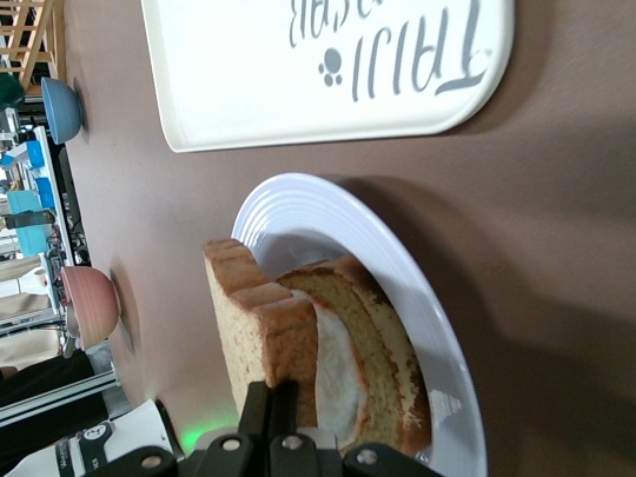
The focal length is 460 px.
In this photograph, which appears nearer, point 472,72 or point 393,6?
point 472,72

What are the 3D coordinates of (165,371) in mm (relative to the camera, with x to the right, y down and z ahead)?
(-258, 225, 760)

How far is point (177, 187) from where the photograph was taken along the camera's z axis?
1.622ft

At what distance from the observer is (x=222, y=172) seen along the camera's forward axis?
0.386 m

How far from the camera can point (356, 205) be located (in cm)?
19.6

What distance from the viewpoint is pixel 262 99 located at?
0.995 feet

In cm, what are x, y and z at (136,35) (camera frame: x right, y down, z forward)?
(-20.5, -22.9, 50.5)

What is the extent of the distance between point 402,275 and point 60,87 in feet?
3.144

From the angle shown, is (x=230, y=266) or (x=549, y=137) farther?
(x=230, y=266)

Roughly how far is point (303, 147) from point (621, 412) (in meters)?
0.202

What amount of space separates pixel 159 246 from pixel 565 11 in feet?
1.827

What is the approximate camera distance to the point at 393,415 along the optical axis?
0.202m

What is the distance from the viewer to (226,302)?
0.184 meters

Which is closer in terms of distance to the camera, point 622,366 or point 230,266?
point 622,366

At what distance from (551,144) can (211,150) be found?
29.0cm

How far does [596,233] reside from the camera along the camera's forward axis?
151 millimetres

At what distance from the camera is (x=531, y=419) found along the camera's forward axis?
7.32 inches
